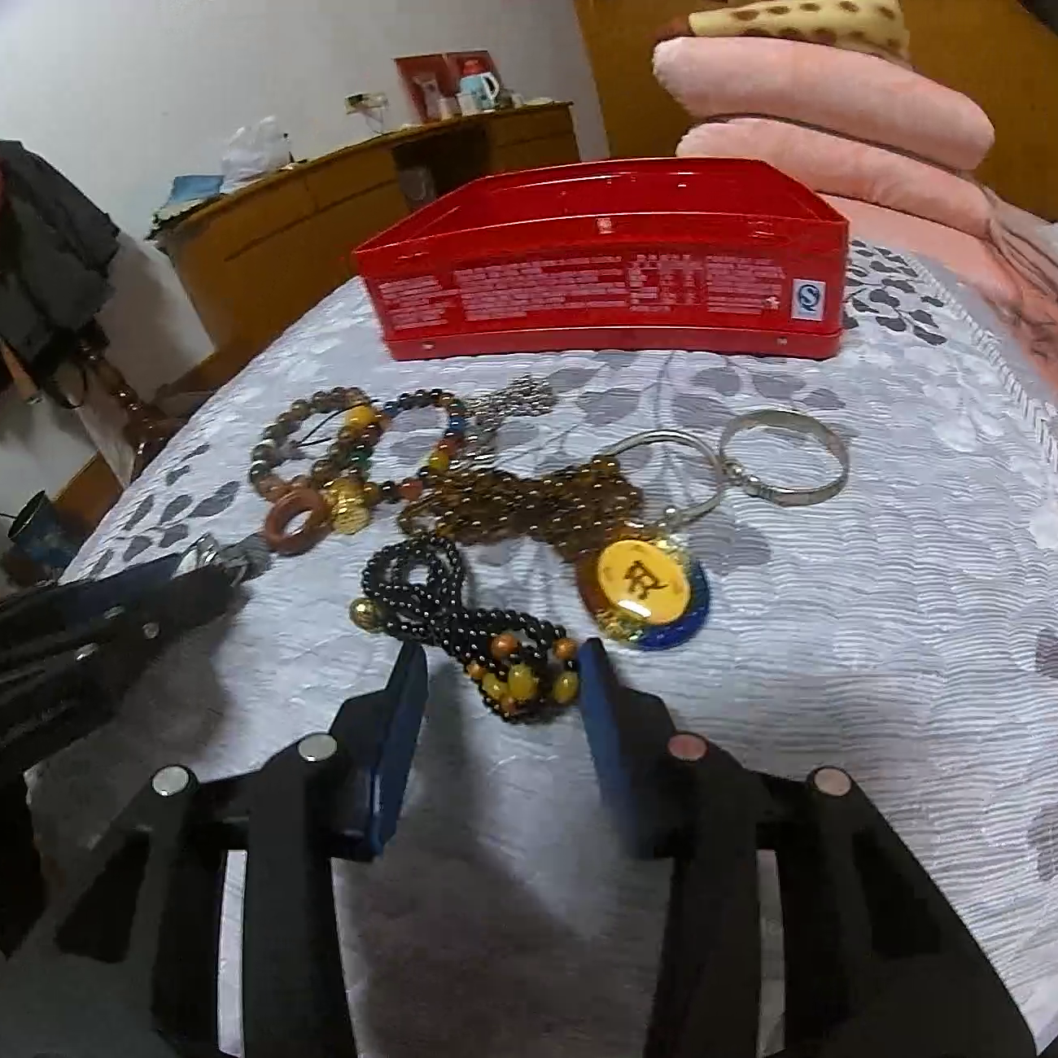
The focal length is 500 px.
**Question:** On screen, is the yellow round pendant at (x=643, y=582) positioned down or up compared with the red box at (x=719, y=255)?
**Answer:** down

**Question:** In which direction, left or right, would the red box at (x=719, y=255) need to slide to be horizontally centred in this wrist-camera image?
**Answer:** left

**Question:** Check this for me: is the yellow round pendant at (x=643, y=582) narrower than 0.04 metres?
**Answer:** yes

